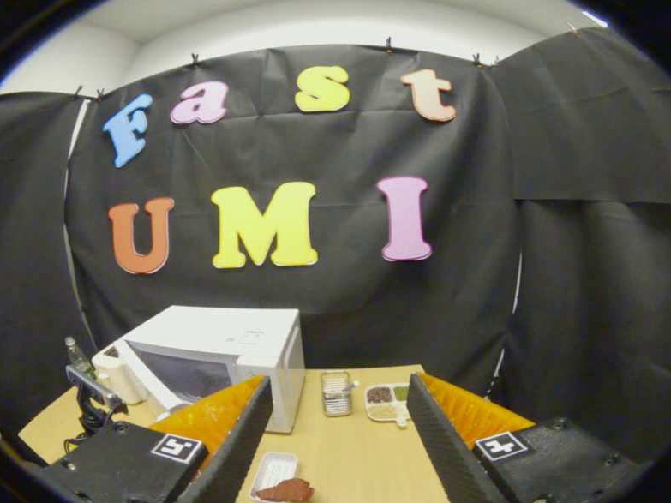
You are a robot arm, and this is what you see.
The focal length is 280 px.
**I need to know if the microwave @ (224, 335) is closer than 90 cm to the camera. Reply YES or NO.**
YES

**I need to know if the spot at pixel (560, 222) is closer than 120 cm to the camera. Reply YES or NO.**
YES

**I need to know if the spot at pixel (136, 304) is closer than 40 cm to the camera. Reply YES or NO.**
NO

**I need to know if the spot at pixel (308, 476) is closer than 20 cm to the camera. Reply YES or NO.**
NO

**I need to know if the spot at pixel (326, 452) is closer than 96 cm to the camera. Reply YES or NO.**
YES

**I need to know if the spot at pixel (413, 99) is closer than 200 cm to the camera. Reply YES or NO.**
YES

